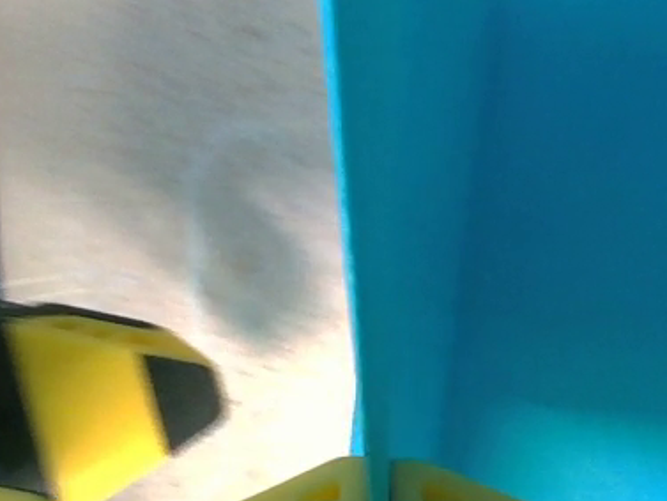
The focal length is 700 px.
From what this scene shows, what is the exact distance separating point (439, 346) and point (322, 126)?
0.08 m

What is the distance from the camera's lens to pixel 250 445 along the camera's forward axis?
0.25m

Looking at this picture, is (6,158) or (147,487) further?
(6,158)

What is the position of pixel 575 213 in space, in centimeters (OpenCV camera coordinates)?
(4.1, -0.6, 11.5)

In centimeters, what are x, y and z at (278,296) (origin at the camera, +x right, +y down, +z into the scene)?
(-1.7, 1.4, 22.1)

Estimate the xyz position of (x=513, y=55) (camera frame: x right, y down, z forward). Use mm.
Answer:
(32, -34, 119)

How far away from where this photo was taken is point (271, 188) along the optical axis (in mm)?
214

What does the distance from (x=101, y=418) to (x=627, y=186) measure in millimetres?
149

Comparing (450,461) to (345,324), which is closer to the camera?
(450,461)

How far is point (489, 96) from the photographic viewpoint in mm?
122

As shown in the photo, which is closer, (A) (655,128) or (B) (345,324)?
(A) (655,128)

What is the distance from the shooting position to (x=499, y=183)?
0.12 m

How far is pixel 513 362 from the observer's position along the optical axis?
0.424 feet

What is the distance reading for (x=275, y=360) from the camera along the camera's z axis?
229mm

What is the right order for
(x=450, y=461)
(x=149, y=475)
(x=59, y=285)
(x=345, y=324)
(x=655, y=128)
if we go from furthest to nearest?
(x=59, y=285) > (x=149, y=475) > (x=345, y=324) > (x=450, y=461) > (x=655, y=128)

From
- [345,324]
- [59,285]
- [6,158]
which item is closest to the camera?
[345,324]

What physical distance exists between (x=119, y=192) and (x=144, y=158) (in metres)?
0.04

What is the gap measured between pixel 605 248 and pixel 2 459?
0.17 m

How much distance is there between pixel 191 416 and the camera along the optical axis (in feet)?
0.61

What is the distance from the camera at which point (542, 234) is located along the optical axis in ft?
0.39

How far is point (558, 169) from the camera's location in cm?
11.6

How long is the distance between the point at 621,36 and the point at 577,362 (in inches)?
2.18

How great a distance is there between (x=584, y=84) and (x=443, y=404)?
6.8 centimetres
